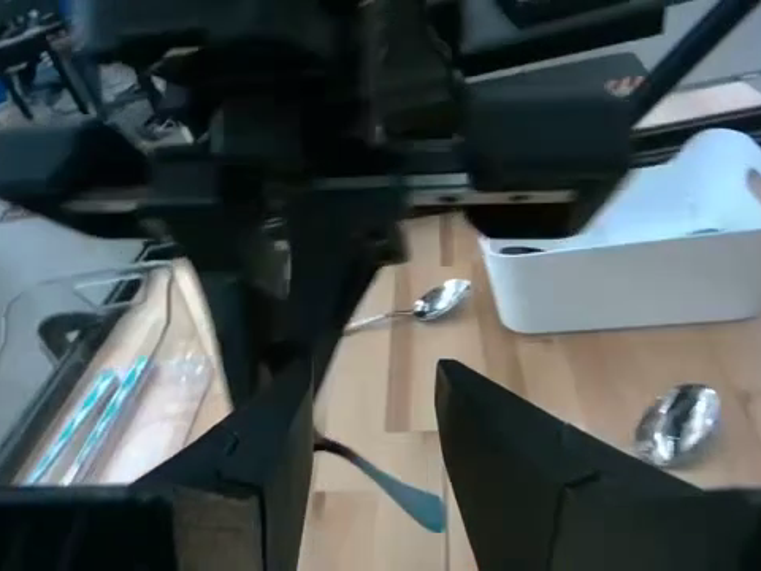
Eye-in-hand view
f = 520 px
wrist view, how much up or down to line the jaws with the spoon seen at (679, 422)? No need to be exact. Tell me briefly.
Should be 11 cm down.

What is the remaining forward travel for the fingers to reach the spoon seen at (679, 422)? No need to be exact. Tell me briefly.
Roughly 15 cm ahead of the tips.

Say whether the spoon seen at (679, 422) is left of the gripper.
No

